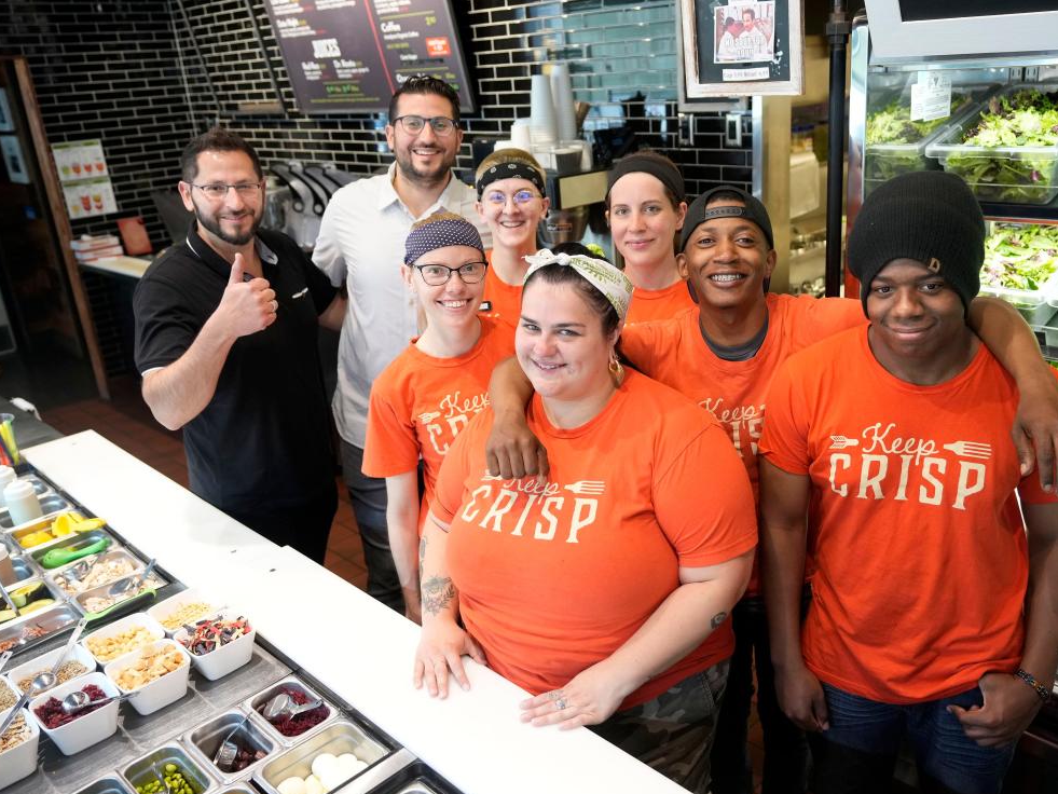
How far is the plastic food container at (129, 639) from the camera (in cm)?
200.6
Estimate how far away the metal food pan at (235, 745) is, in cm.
177.3
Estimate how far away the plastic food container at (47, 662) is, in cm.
189.7
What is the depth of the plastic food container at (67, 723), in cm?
171.7
